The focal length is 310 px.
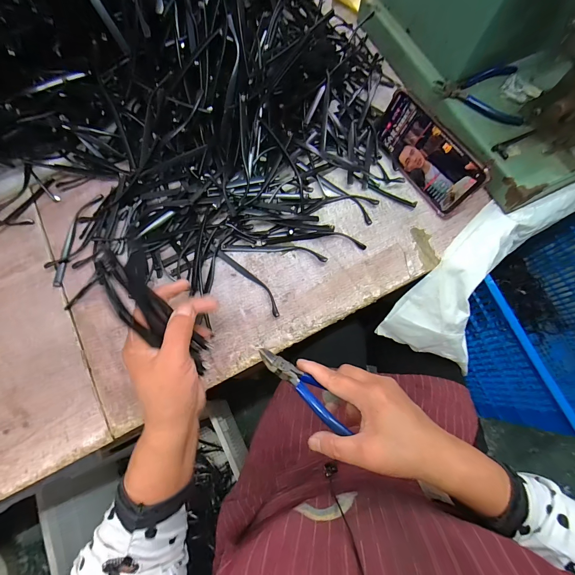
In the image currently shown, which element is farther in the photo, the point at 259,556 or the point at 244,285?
the point at 244,285

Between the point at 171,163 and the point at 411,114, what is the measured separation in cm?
32.5

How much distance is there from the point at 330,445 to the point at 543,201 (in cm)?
44.4

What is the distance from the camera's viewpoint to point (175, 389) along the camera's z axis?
0.239 metres

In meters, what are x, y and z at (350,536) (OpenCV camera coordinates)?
(0.048, 0.190, 0.233)

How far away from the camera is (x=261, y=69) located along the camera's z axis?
1.242 feet

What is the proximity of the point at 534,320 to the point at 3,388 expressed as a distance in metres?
1.485

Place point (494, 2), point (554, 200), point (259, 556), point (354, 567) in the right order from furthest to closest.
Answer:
point (554, 200) > point (494, 2) > point (259, 556) > point (354, 567)

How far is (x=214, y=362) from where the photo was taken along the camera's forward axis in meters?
0.364

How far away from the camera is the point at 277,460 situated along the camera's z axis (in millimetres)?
395

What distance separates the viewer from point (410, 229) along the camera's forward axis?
41.8 centimetres

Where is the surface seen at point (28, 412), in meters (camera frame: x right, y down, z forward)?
(-0.297, 0.144, 0.351)

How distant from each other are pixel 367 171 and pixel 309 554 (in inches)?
16.72

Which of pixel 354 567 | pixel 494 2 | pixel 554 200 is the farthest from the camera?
pixel 554 200

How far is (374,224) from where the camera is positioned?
419 mm

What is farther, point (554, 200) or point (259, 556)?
point (554, 200)

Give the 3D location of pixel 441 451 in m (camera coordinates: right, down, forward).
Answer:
(0.118, 0.125, 0.233)

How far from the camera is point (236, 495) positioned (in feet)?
1.319

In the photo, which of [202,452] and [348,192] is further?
[202,452]

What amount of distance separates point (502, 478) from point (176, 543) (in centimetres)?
27.6

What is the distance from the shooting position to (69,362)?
1.207ft

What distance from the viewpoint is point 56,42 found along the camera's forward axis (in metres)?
0.351

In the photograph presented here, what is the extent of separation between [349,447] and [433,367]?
0.347 metres
